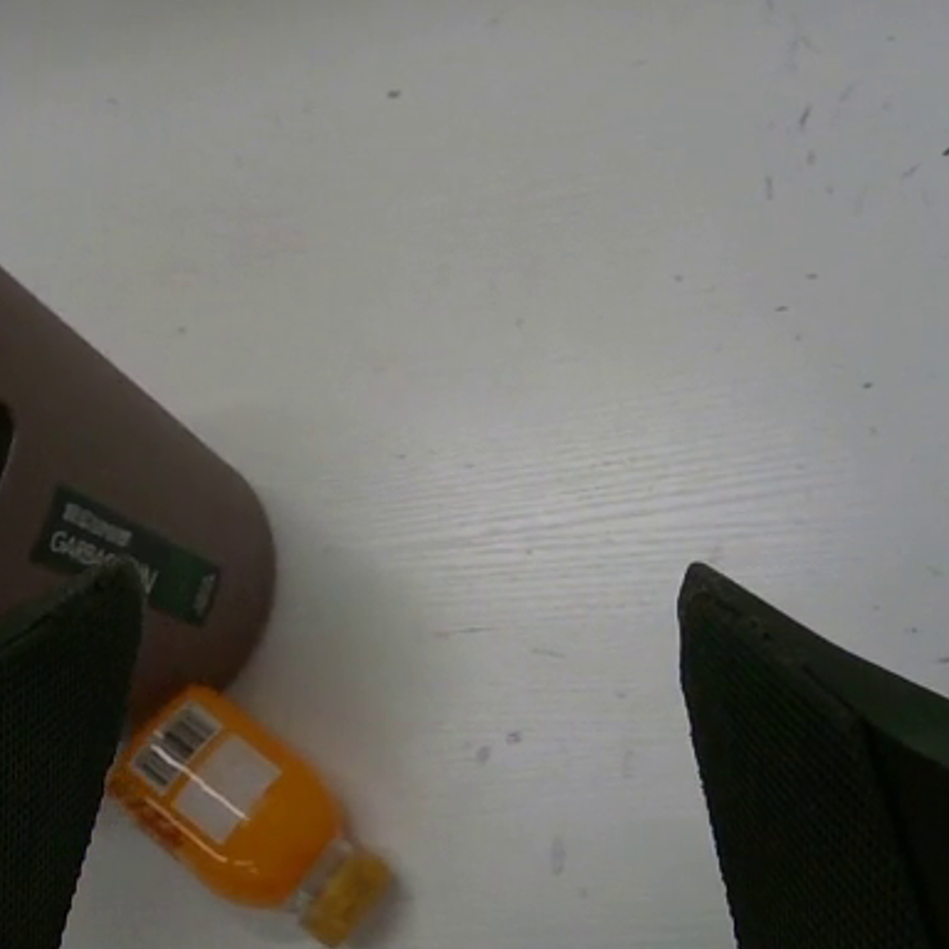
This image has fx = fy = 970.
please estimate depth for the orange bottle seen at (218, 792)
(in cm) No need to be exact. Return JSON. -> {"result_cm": 39}
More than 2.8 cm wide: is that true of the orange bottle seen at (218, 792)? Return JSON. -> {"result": true}
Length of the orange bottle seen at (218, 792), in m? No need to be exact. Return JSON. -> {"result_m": 0.12}
